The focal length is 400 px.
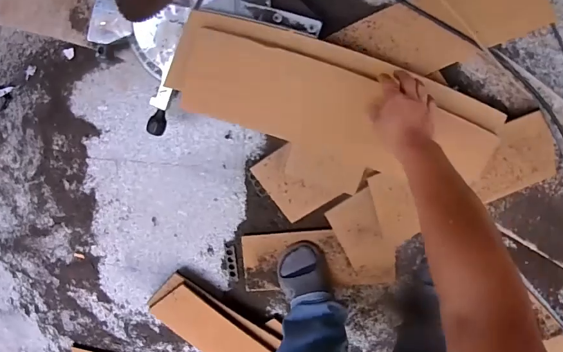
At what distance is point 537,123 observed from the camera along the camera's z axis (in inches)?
27.27

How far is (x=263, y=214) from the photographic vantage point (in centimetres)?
89.4

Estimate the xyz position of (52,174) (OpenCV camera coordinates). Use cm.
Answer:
(-61.2, -2.8, 94.6)

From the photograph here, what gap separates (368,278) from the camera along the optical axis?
909 millimetres

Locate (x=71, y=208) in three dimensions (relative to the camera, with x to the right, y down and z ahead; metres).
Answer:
(-0.568, 0.066, 0.972)

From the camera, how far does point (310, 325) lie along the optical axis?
0.810 m

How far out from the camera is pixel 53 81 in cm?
85.6

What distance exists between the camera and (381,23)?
70.6cm

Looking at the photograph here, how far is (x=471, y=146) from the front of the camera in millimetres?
670

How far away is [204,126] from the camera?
0.841m

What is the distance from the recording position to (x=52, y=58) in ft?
2.754
